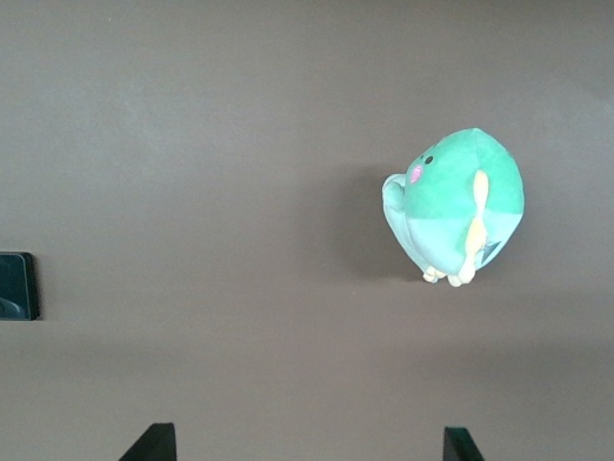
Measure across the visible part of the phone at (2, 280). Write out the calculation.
True span ≈ 8.3 cm
Endpoints: (2, 252), (2, 319)
Span in pixels = 319 − 252 = 67 px
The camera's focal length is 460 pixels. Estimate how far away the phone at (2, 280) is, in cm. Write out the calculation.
Depth = focal length × true span ÷ span in pixels = 460 × 8.3 ÷ 67 = 57.0 cm
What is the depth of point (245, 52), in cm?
51.8
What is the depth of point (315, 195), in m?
0.55
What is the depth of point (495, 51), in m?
0.52
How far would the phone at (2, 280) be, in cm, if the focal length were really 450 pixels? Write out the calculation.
Depth = focal length × true span ÷ span in pixels = 450 × 8.3 ÷ 67 = 55.7 cm
